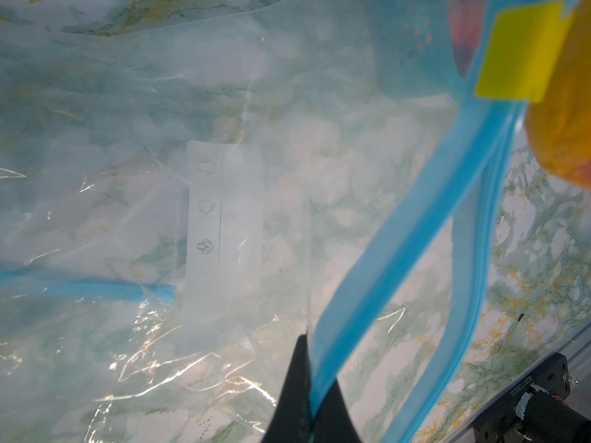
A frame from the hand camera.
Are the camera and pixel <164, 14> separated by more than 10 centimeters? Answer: Yes.
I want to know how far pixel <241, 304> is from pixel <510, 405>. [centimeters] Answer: 41.5
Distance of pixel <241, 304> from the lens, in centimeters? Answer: 23.2
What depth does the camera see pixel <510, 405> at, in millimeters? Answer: 353
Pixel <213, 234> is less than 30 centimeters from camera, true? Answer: Yes.
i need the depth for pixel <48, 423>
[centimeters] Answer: 19.7
